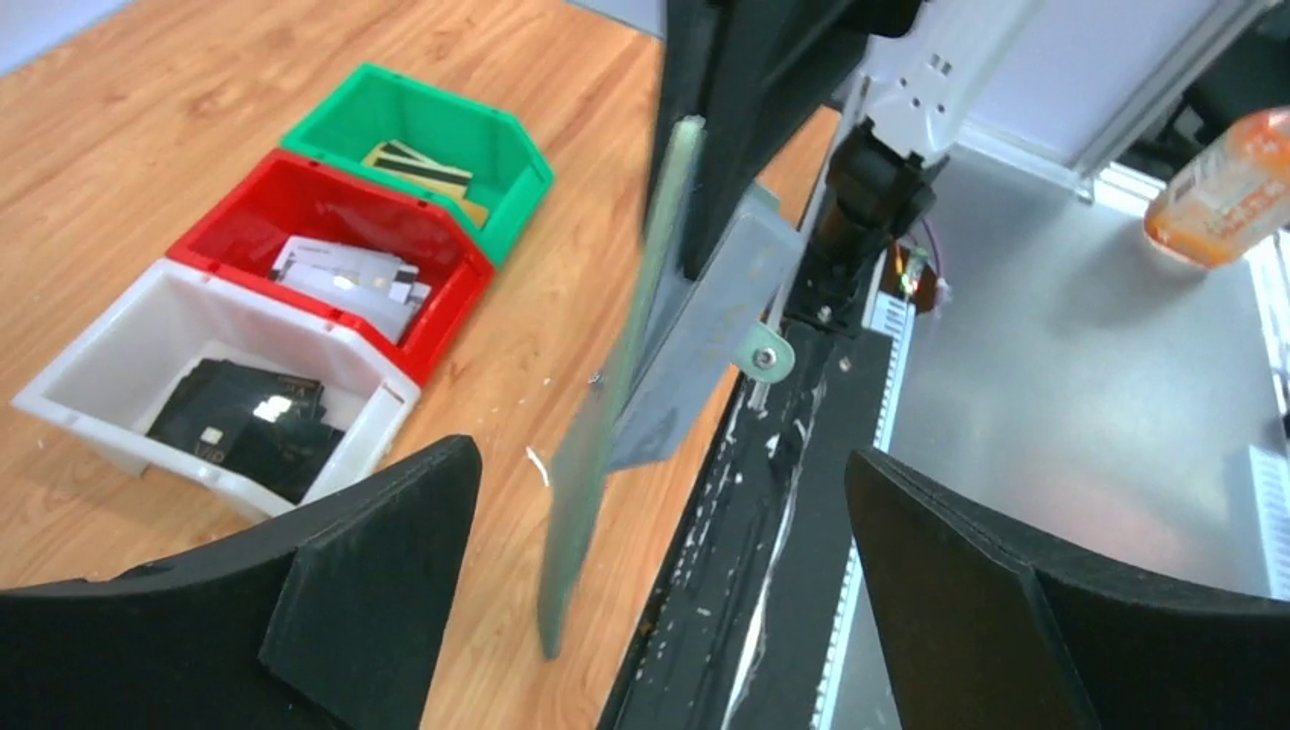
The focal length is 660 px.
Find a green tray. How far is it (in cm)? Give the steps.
Position in the image: (382, 107)
Edge pixels: (332, 94), (534, 207)
Size in pixels = √((534 − 332)² + (207 − 94)²) = 231 px
Real size ≈ 18.3 cm
Distance = focal length × real size / size in pixels = 660 × 18.3 / 231 = 52.3 cm
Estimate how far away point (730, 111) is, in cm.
12.1
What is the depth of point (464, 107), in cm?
55.2
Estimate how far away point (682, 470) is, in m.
0.500
